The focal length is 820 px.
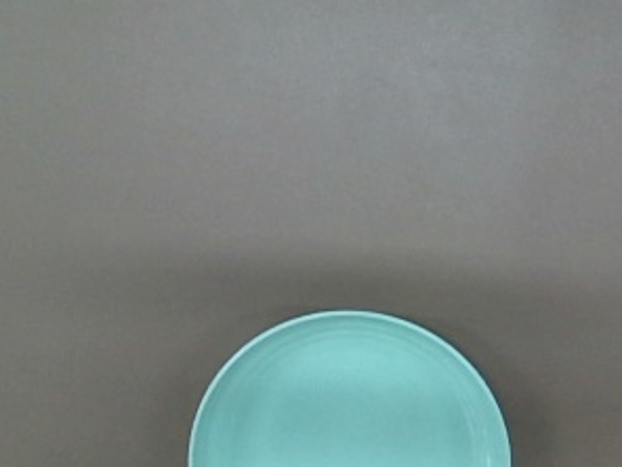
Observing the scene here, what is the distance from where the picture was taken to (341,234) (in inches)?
19.94

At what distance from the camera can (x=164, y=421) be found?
53.0 cm

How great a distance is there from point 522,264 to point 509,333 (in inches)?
1.75

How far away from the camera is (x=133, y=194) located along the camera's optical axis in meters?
0.52

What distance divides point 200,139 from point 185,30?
66 mm

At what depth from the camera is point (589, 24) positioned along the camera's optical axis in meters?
0.48

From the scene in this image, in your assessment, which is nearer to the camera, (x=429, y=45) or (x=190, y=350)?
(x=429, y=45)

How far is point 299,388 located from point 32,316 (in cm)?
17.6

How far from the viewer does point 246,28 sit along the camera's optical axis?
50.0 centimetres

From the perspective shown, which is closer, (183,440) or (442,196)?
(442,196)

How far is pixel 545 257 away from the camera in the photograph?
1.622 ft

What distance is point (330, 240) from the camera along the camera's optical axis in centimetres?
50.7

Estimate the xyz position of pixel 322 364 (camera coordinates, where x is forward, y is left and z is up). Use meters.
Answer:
(0.511, -0.008, -0.082)

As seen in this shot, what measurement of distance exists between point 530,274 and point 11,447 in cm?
35.2

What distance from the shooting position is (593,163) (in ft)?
1.59

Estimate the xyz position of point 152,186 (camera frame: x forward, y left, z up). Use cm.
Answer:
(51.6, 9.7, 2.9)

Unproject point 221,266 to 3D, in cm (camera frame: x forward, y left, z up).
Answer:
(51.6, 5.5, -2.1)

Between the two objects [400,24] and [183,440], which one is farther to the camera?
[183,440]

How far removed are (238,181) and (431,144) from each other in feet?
0.40

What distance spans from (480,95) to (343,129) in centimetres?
8.5

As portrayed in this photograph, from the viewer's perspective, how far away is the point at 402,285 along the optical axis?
50.5cm
